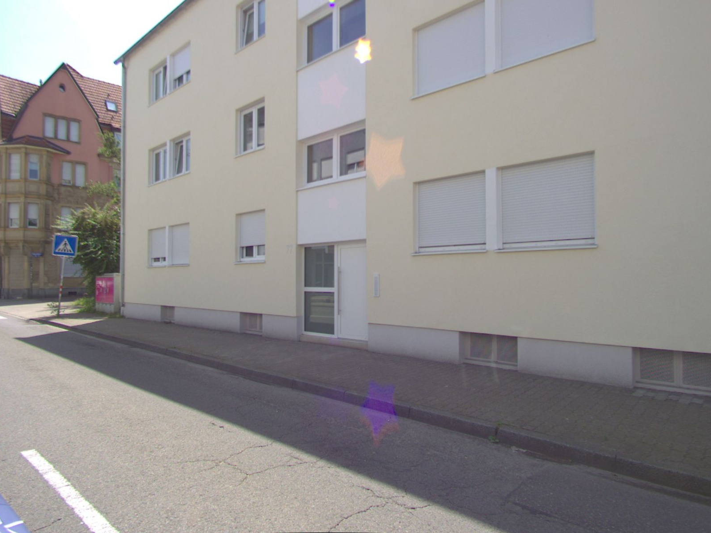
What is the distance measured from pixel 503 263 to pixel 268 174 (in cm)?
622

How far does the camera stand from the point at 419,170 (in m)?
7.97

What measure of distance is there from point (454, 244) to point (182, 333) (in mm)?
8475

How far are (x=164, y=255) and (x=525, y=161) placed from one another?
38.9ft

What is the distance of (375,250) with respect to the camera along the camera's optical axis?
858cm

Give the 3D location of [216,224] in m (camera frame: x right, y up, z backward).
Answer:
(-3.89, 1.16, -12.21)

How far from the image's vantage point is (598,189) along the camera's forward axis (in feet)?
20.5

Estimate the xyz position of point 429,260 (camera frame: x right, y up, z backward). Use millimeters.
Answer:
(1290, 104, -7819)

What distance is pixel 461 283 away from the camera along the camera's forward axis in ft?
24.3

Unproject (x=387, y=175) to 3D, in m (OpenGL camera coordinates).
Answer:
(0.60, 1.68, -8.46)

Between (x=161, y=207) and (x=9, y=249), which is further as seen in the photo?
(x=9, y=249)

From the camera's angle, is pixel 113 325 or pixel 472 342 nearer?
pixel 472 342

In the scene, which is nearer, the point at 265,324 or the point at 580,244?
the point at 580,244

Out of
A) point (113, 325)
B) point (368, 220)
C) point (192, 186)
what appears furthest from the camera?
point (113, 325)

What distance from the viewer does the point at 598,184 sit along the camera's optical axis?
6.30 meters

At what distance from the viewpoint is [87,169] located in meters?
33.1

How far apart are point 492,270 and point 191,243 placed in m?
9.26

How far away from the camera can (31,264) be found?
30.2 m

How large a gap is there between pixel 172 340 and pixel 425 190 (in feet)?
23.7

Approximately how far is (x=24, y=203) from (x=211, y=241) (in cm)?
2641

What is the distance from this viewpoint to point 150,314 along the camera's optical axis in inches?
585

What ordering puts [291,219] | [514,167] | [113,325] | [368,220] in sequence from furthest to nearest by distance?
[113,325], [291,219], [368,220], [514,167]

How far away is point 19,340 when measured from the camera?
1113cm
